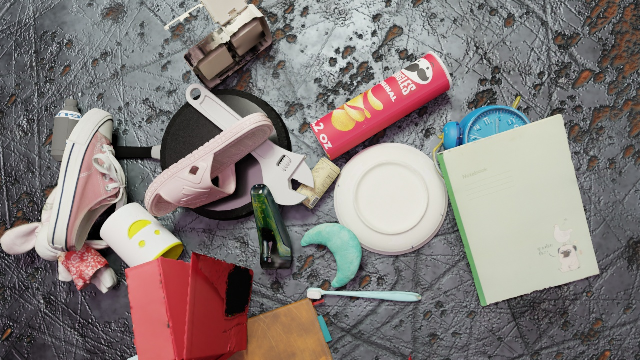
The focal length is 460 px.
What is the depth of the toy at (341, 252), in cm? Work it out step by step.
Edges: (313, 227), (352, 279)
Actual span across the view ≈ 10.4 cm
Apparent span = sqrt((352 - 313)^2 + (279 - 227)^2) = 65 px
Depth = focal length * actual span / apparent span = 460 * 10.4 / 65 = 73.6 cm
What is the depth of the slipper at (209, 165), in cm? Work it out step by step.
Edges: (148, 212), (274, 127)
Actual span across the view ≈ 22.9 cm
Apparent span = sqrt((274 - 148)^2 + (212 - 127)^2) = 152 px
Depth = focal length * actual span / apparent span = 460 * 22.9 / 152 = 69.3 cm
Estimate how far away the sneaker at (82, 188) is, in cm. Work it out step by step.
Edges: (100, 109), (76, 250)
Actual span across the view ≈ 23.1 cm
Apparent span = sqrt((100 - 76)^2 + (250 - 109)^2) = 143 px
Depth = focal length * actual span / apparent span = 460 * 23.1 / 143 = 74.3 cm
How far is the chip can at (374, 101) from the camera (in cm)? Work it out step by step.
Edges: (319, 143), (446, 66)
Actual span across the view ≈ 23.4 cm
Apparent span = sqrt((446 - 319)^2 + (143 - 66)^2) = 149 px
Depth = focal length * actual span / apparent span = 460 * 23.4 / 149 = 72.2 cm
